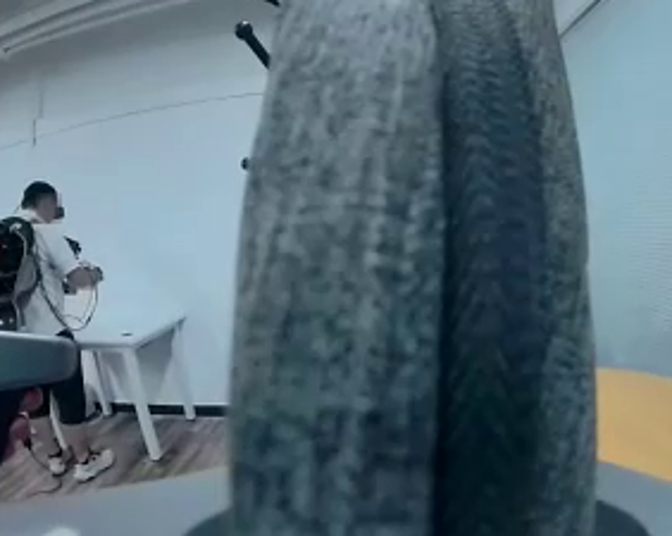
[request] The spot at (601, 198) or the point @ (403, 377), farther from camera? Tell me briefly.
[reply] That's the spot at (601, 198).
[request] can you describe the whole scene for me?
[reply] it's an indoor room with pale walls, and a blurry grey textured object with a darker band down it blocks much of the view. on the left, someone in a white top and dark shorts is standing by some furniture with gear on their back. there's a yellow-orange surface at the right edge.
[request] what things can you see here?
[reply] a big grey textured object up close, a person wearing a backpack, a white table, a wood-look floor and a patch of yellow-orange surface.
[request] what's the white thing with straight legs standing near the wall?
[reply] it's a table.
